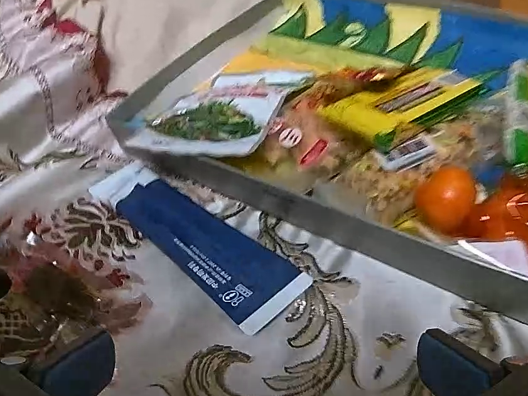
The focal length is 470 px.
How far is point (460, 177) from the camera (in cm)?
21.4
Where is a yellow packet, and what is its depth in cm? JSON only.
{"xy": [392, 106], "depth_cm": 25.0}
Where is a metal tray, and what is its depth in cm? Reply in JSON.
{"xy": [354, 226], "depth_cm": 22.2}
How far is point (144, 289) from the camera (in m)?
0.240
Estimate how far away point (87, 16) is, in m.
0.447
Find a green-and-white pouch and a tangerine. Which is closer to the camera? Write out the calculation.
Green-and-white pouch: pixel (216, 120), depth ≈ 30.2 cm
Tangerine: pixel (444, 194), depth ≈ 21.3 cm
Depths: 21.3 < 30.2
Answer: tangerine
